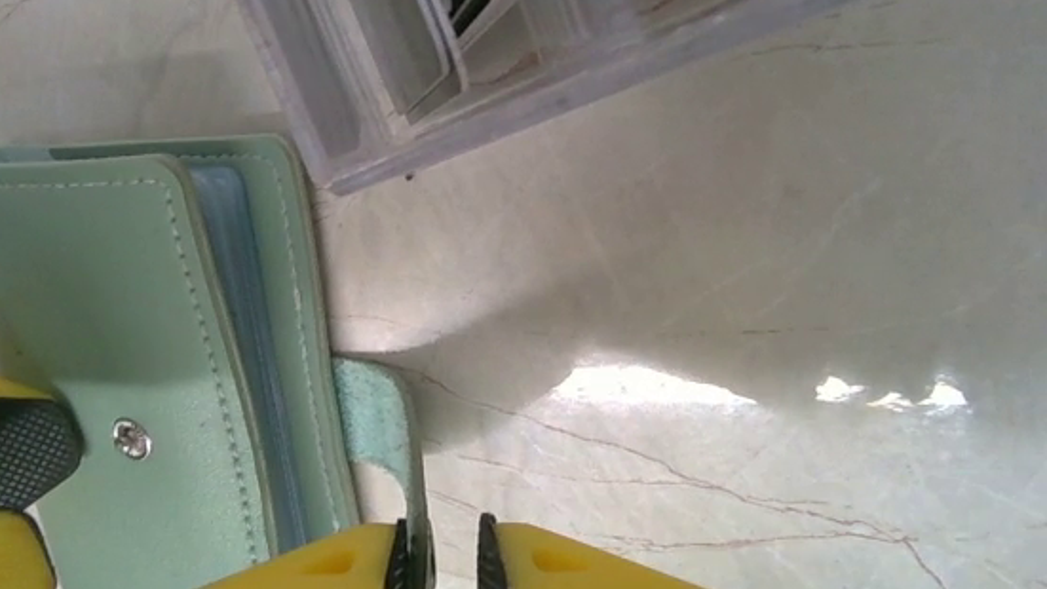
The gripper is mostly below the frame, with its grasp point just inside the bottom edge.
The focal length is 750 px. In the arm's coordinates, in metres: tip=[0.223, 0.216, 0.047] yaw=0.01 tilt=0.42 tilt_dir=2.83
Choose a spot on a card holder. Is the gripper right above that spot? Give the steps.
Card holder: pixel (116, 316)
Where the gripper would land: (529, 415)
Error right in the picture: about -0.069 m
Error up in the picture: about 0.017 m
Picture right, in the arm's axes = (cos(yaw), sin(yaw)) = (cos(0.01), sin(0.01)) = (1.000, 0.010)
Picture up, in the arm's axes = (-sin(yaw), cos(yaw)) = (-0.010, 1.000)
Move = error right * picture right + error up * picture up = -0.069 * (1.000, 0.010) + 0.017 * (-0.010, 1.000) = (-0.069, 0.016) m
New position = tip + move = (0.223, 0.216) + (-0.069, 0.016) = (0.154, 0.232) m
Distance to move = sqrt((-0.069)^2 + 0.016^2) = 0.071 m
Lined up (within 0.02 m)? 0.071 >= 0.02, so no
